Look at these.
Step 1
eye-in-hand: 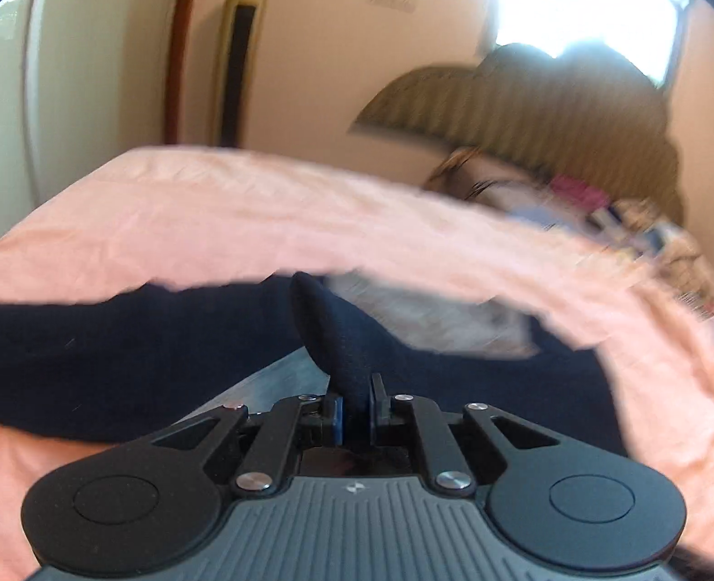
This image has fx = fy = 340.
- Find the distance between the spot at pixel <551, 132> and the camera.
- That's 114.1 cm.
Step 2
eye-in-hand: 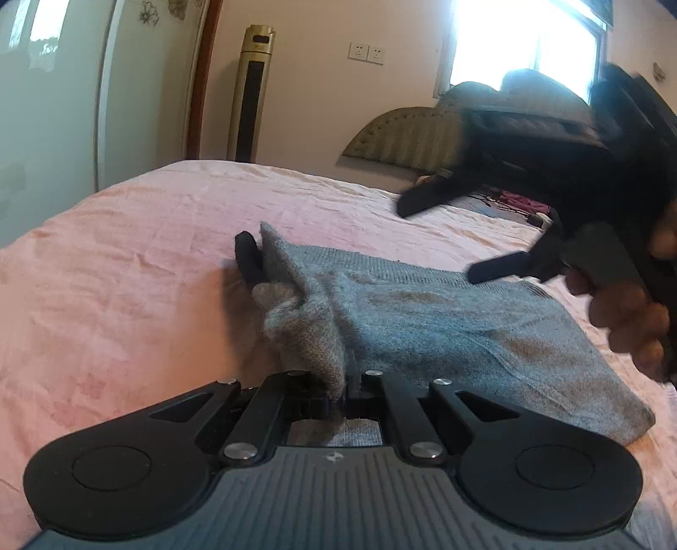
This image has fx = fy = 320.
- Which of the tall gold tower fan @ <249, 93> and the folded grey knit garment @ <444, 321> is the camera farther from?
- The tall gold tower fan.
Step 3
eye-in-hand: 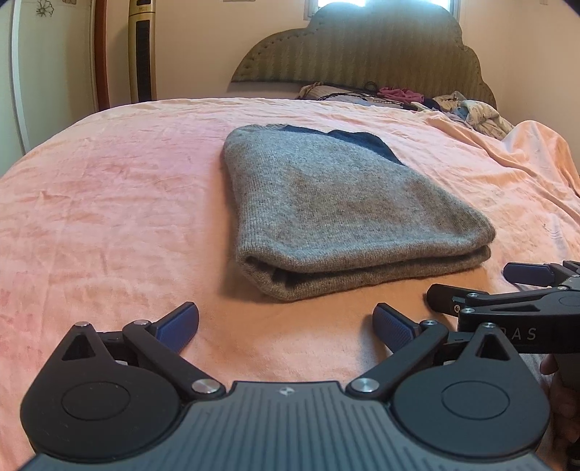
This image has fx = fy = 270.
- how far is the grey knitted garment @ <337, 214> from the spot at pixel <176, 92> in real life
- Somewhere around 143.8 cm.
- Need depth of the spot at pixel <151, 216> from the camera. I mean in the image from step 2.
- About 38.0 cm from the camera.
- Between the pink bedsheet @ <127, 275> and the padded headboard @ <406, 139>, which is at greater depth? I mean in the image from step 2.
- The padded headboard is more distant.
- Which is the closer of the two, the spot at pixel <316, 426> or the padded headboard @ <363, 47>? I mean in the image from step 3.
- The spot at pixel <316, 426> sits closer.
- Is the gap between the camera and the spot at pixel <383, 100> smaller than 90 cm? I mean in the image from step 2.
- no
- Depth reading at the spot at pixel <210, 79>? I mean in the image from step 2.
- The depth is 122.1 cm.
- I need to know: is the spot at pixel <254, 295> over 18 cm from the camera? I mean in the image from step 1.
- yes
